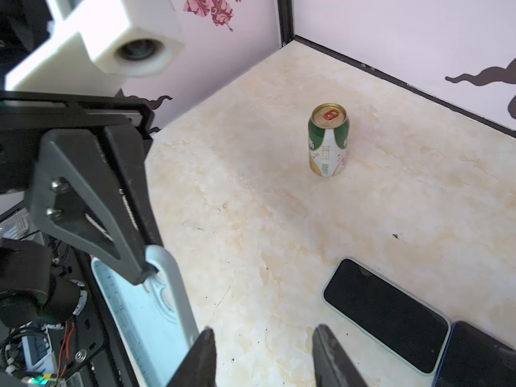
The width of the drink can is 0.061 meters.
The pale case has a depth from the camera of 0.342 meters.
